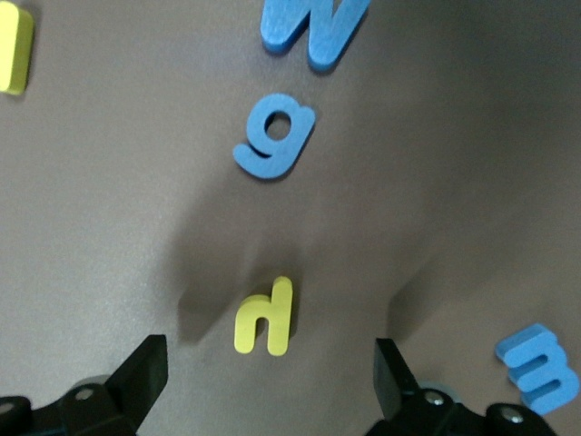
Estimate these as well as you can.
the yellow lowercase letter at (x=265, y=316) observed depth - 14.8 cm
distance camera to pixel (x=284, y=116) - 13.8 cm
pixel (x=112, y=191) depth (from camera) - 14.5 cm
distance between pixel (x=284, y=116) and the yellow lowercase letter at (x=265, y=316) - 8.2 cm
